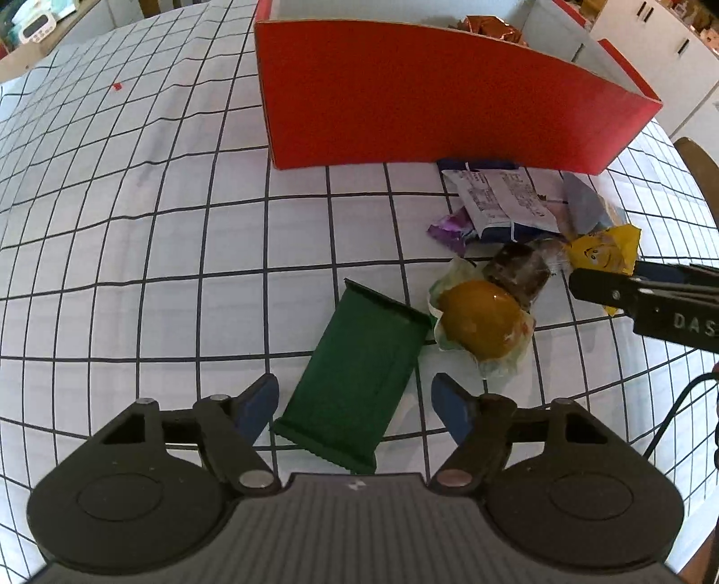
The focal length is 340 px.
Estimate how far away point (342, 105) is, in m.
0.15
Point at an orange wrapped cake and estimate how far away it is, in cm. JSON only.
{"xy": [483, 324], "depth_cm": 15.4}
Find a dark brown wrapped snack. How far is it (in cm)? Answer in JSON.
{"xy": [516, 269], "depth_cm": 16.9}
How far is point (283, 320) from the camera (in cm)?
17.4
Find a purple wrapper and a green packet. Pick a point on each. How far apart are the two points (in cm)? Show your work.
Purple wrapper: pixel (449, 227), depth ≈ 18.7 cm
Green packet: pixel (359, 373), depth ≈ 15.8 cm
Offset in the image plane ≈ 9.3 cm
Depth offset = 18.7 - 15.8 = 2.9 cm
Total distance = sqrt(offset in the image plane^2 + depth offset^2) = sqrt(9.3^2 + 2.9^2) = 9.7 cm
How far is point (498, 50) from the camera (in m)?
0.12
